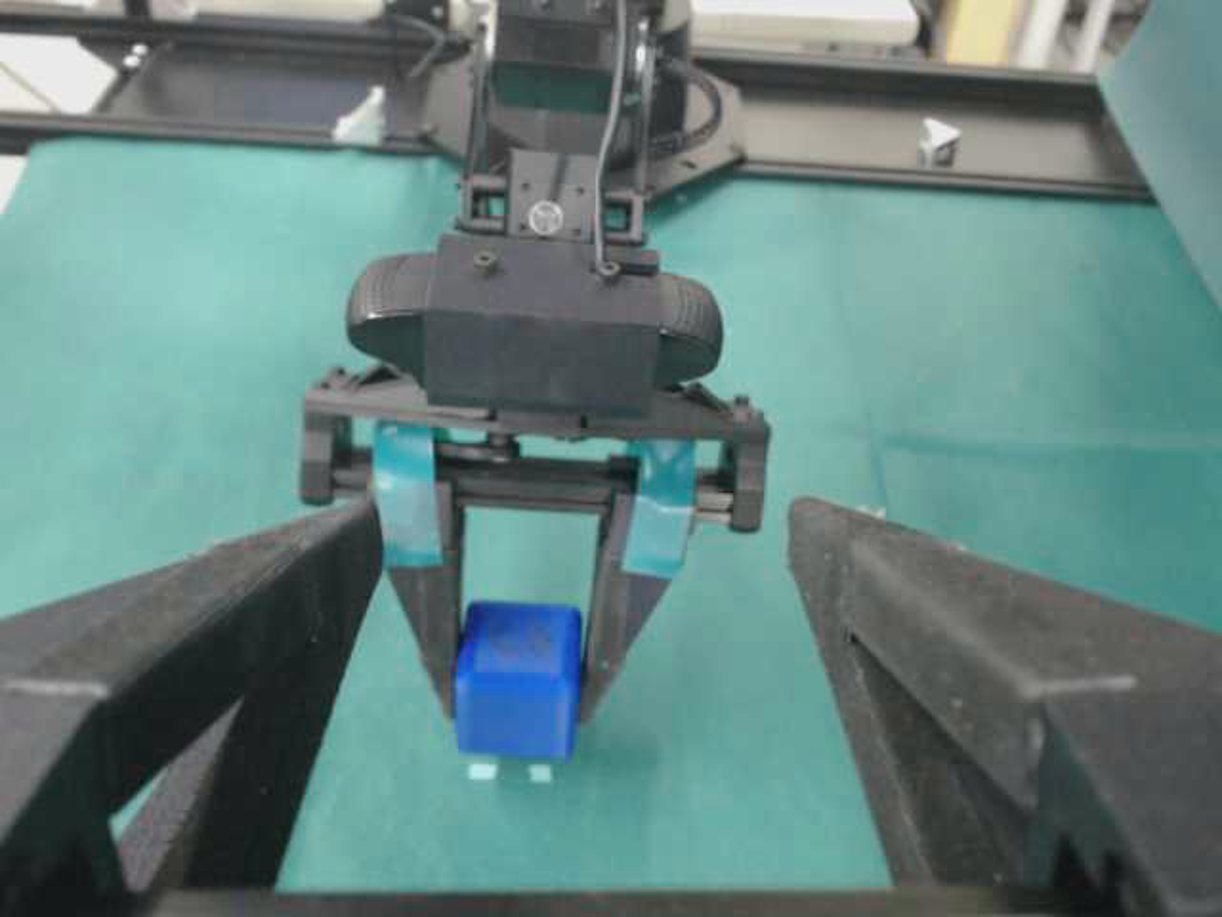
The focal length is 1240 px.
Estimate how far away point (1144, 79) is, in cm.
77.3
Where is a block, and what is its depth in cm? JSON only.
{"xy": [518, 681], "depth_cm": 35.5}
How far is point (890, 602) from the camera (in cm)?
11.8
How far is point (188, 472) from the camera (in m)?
0.519
